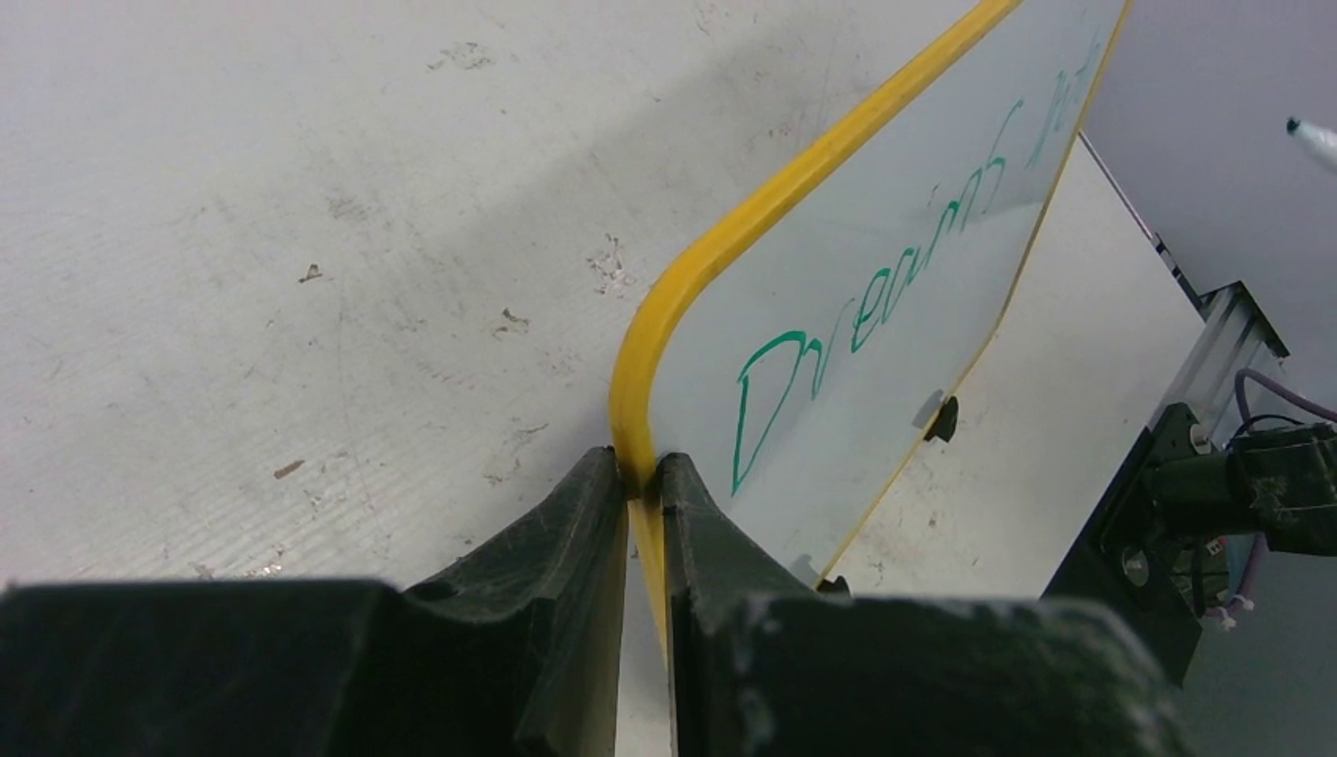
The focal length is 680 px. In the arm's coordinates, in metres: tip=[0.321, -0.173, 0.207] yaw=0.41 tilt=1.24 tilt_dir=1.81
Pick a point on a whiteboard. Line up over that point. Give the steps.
Whiteboard: pixel (814, 327)
Spot straight below the gripper: (472, 540)
Gap right in the picture ~ 0.048 m
Gap up in the picture ~ 0.040 m
Picture right, in the arm's axes = (cos(yaw), sin(yaw)) = (cos(0.41), sin(0.41)) = (0.917, 0.399)
Picture up, in the arm's axes = (-sin(yaw), cos(yaw)) = (-0.399, 0.917)
Move = gap right * picture right + gap up * picture up = 0.048 * (0.917, 0.399) + 0.040 * (-0.399, 0.917) = (0.028, 0.056) m
Goal = tip + move = (0.321, -0.173) + (0.028, 0.056) = (0.349, -0.117) m
Length of the move = sqrt(0.028**2 + 0.056**2) = 0.063 m
Lined up before the move (within 0.02 m)? 0.063 >= 0.02, so no
